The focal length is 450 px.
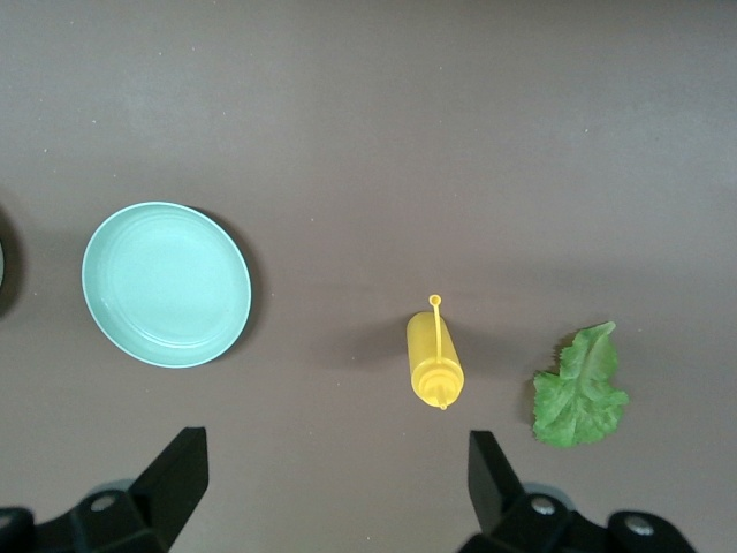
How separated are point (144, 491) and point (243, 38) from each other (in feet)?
1.57

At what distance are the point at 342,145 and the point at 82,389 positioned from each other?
1.514 feet

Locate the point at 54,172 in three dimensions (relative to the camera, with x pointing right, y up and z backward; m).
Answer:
(-0.367, 0.123, -0.511)

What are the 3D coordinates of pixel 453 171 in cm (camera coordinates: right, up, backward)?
(9.0, 11.9, -49.3)

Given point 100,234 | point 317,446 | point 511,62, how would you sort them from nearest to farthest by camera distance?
1. point 511,62
2. point 100,234
3. point 317,446

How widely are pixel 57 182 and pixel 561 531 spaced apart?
1.991 ft

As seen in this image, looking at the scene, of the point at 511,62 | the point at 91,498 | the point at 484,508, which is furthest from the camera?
the point at 511,62

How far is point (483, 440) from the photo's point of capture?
0.450 feet

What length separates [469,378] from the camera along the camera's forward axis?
0.55 meters

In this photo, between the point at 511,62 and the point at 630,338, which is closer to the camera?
the point at 511,62

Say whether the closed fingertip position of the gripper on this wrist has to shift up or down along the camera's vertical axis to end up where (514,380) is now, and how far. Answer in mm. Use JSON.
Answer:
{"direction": "down", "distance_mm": 67}

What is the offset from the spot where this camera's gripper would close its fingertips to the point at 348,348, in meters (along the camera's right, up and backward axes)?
(-0.017, -0.026, -0.384)

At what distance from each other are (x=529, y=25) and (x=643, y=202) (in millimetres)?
228

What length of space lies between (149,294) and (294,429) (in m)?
0.25

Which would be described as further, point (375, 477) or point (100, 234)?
point (375, 477)

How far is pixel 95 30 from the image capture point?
47.2 cm

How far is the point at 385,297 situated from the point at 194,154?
0.27 m

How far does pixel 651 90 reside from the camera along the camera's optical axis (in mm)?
466

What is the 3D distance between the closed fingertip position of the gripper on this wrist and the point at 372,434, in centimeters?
43.6

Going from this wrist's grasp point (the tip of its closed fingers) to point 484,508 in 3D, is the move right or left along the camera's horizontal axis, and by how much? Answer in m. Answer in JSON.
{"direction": "right", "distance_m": 0.044}

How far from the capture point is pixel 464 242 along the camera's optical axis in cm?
51.1

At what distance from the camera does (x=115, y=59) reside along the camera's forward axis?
18.84 inches

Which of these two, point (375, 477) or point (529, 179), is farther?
point (375, 477)

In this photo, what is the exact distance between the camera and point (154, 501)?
0.11 metres

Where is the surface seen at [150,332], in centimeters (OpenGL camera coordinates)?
(-27.2, -6.7, -54.6)

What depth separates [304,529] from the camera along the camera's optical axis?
2.018ft

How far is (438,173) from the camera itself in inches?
19.45
